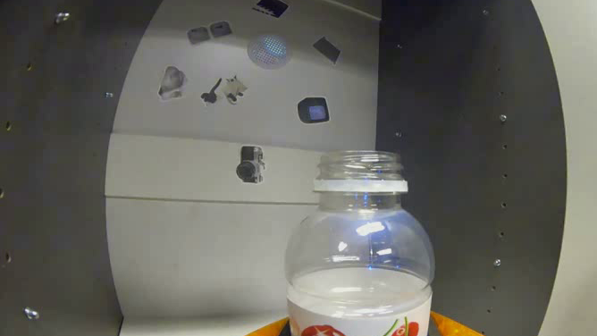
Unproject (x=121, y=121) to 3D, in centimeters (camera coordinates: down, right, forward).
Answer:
(-6.2, -20.0, 27.3)

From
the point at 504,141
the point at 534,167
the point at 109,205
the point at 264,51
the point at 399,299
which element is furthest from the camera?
the point at 264,51

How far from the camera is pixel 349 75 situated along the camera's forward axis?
39.0 centimetres

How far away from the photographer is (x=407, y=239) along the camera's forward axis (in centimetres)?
9.9

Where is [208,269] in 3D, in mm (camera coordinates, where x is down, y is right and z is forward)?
(124, -105, 291)

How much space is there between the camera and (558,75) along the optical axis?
0.160 meters

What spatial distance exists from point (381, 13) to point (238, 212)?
43.8cm

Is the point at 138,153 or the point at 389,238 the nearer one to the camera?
the point at 389,238

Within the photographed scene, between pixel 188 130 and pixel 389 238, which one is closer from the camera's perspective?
pixel 389 238

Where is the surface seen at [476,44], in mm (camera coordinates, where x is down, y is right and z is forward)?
(-167, 191, 250)

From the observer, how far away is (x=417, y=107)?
32.6 cm

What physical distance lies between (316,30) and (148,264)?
403mm

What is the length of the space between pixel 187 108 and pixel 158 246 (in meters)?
0.171

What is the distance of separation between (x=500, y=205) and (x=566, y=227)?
7.1cm

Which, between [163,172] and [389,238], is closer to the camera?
[389,238]

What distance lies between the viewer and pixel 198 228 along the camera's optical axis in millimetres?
290

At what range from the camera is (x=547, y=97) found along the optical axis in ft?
0.567

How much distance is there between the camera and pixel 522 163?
0.637 feet

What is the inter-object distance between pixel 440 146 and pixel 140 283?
1.246ft

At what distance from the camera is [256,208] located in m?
0.313

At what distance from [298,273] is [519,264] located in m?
0.207

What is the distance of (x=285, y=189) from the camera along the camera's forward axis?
0.328 metres

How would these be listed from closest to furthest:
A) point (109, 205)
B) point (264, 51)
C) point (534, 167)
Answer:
1. point (534, 167)
2. point (109, 205)
3. point (264, 51)
